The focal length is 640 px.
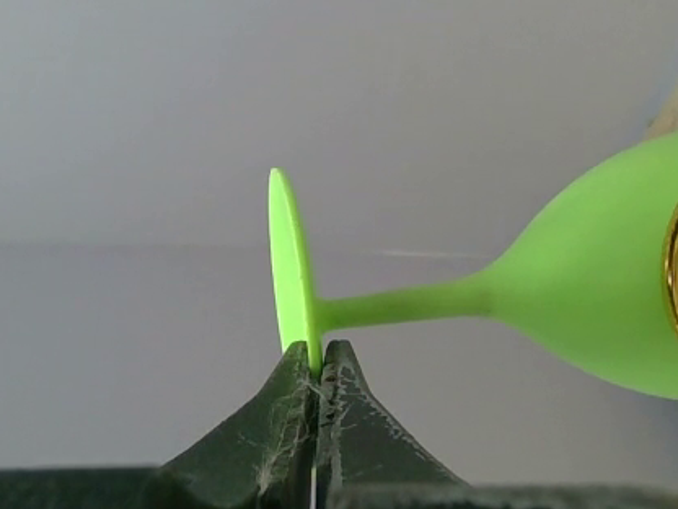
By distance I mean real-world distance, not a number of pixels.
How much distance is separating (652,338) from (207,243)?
18.50 inches

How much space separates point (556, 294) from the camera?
144mm

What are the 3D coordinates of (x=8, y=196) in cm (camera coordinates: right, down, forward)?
(-25.8, -4.5, 50.0)

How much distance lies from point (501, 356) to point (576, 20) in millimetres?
279

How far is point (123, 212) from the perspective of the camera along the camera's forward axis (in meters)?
0.529

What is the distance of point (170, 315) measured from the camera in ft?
1.658

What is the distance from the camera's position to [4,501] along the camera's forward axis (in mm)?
33

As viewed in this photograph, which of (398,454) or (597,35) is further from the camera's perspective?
(597,35)

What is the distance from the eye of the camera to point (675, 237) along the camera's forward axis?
13.2cm

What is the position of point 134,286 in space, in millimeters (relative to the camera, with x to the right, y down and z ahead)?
(-167, 26, 521)

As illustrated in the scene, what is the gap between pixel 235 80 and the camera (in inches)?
18.43

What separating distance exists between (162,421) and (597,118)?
43.2 cm

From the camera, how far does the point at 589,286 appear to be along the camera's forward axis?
0.141 metres

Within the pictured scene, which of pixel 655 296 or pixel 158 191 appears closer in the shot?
pixel 655 296

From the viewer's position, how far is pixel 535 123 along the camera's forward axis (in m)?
0.540

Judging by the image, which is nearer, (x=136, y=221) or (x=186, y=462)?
(x=186, y=462)

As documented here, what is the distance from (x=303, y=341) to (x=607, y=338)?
0.069 metres

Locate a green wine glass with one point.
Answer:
(642, 286)
